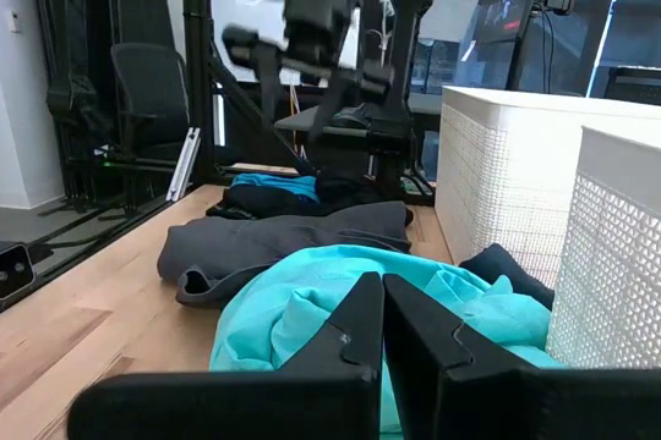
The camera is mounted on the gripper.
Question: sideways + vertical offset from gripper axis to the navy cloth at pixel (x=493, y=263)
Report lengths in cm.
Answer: right 12.5 cm and down 11.2 cm

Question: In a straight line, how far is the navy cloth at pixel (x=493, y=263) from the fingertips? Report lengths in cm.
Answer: 29.3 cm

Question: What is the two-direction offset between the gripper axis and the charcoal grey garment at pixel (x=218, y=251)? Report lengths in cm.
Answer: left 14.8 cm and down 12.0 cm

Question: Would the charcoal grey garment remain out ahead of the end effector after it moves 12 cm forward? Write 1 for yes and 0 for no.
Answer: 1

